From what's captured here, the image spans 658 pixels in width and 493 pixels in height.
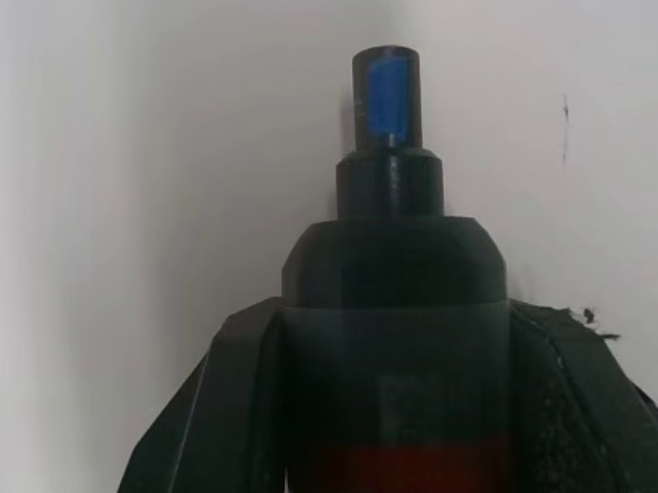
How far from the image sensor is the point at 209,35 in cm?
10.7

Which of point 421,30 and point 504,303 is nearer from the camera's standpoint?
point 504,303

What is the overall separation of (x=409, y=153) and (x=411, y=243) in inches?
0.60

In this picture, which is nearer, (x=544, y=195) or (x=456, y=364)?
(x=456, y=364)

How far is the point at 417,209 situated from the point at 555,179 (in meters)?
0.032

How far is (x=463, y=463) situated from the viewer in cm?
7.5

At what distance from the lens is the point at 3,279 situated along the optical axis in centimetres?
11.0

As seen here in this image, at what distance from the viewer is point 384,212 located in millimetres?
85

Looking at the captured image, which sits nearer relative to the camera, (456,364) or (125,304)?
(456,364)

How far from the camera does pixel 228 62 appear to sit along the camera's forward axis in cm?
10.7

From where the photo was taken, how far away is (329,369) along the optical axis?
0.079 m

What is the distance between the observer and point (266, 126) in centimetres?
10.4

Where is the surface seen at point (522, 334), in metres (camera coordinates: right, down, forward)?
(0.027, 0.012, 0.081)

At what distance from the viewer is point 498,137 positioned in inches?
4.03

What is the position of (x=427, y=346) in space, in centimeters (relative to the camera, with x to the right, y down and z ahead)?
(1.3, 1.3, 7.6)

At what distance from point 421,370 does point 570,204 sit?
46 millimetres

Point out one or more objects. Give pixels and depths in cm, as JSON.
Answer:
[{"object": "screwdriver", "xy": [393, 337], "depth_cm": 7.6}]

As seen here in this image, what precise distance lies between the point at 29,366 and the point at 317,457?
6.1cm
